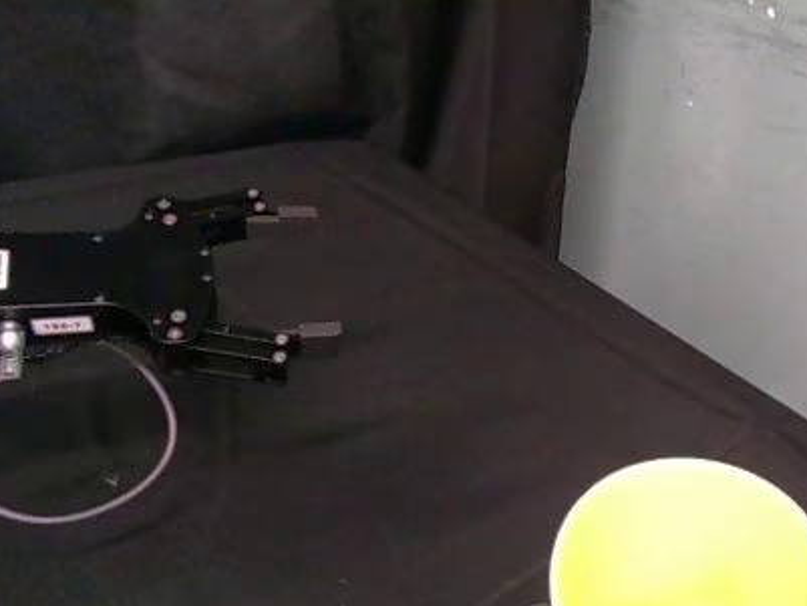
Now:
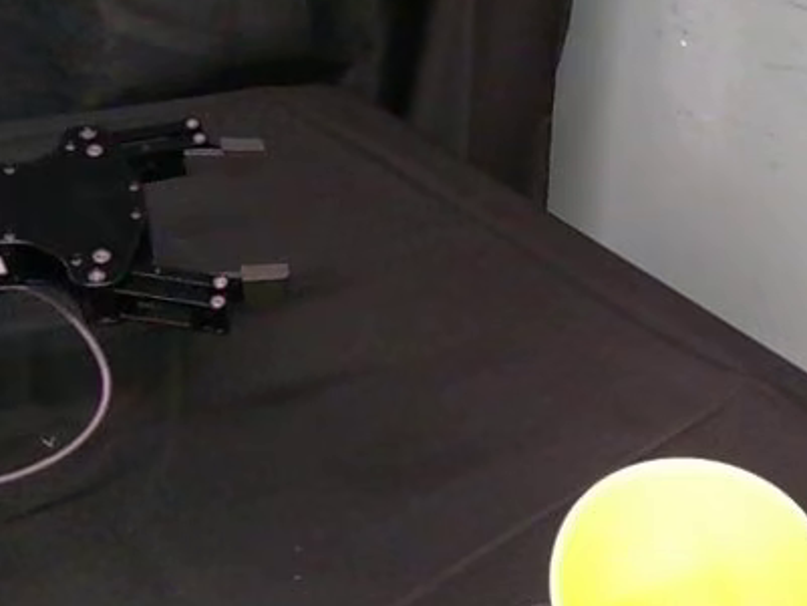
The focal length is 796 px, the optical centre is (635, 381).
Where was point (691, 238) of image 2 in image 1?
[696, 285]
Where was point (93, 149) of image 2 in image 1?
[168, 218]
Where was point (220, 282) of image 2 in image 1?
[281, 339]
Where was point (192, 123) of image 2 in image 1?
[252, 193]
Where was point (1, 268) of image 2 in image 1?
[89, 326]
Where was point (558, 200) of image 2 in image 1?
[569, 250]
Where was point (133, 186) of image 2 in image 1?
[204, 251]
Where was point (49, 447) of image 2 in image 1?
[114, 486]
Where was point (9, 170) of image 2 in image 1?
[97, 237]
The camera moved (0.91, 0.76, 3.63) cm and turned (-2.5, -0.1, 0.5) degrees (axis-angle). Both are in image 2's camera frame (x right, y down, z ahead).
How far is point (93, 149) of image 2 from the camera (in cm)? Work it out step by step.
Match in image 1: (168, 218)
Lens distortion: small
Without the rotation = (168, 218) rotated by (2.5, 0.1, -0.5) degrees = (164, 186)
Parallax in x = 164 - 93 = 71 px
Pixels from centre = 164 - 635 = -471 px
Depth = (focal length × move right - pixels from centre × move ahead) / parallax = (796 × 0.91 - (-471) × 3.63) / 71 = (724.36 - (-1709.73)) / 71 = 2434.09 / 71 = 34.3 cm
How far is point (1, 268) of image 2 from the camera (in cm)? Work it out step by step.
Match in image 1: (89, 326)
Lens distortion: too large to triangulate
Depth by eye ≈ 30.3 cm
